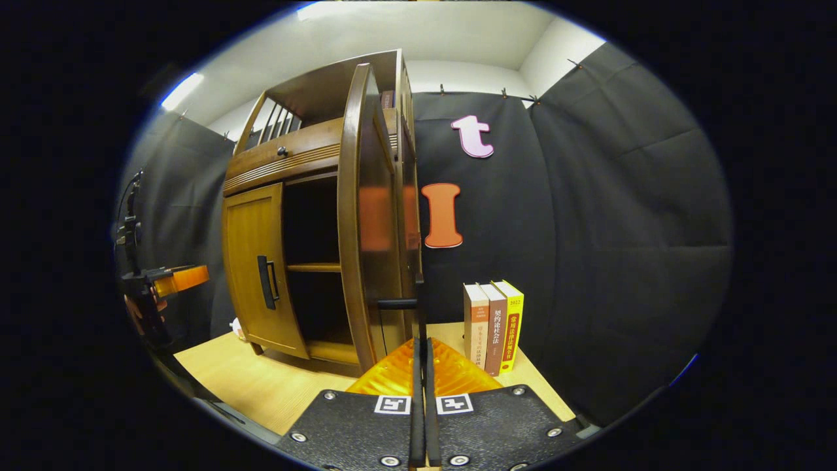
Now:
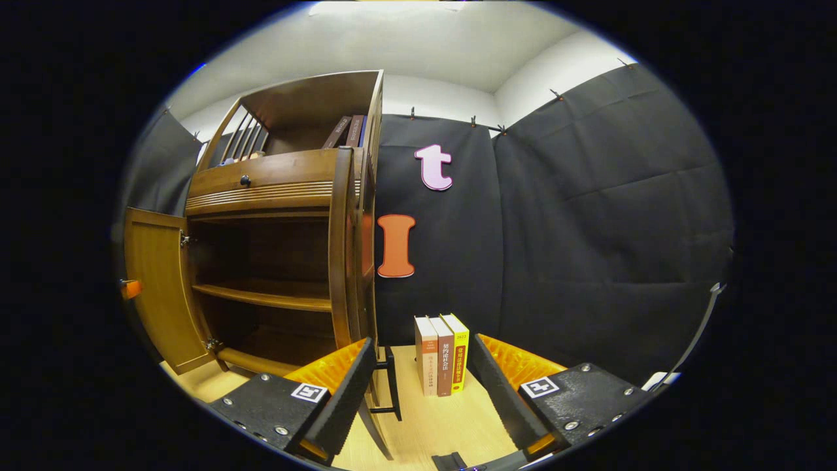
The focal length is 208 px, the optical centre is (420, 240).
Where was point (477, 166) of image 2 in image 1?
[516, 134]
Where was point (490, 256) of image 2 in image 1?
[541, 224]
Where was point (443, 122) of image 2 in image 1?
[473, 95]
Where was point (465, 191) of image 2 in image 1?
[507, 158]
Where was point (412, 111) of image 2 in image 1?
[441, 88]
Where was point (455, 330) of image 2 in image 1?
[508, 295]
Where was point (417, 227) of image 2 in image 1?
[462, 196]
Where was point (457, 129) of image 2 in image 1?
[489, 100]
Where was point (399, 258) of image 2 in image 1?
[447, 228]
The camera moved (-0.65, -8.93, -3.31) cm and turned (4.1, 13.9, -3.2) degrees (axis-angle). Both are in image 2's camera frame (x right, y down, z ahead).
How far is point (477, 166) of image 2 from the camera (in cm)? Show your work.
In image 1: (516, 134)
Lens distortion: too large to triangulate
Estimated depth ≈ 110.5 cm
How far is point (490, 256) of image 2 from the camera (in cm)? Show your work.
In image 1: (541, 224)
Lens distortion: too large to triangulate
Estimated depth ≈ 106.8 cm
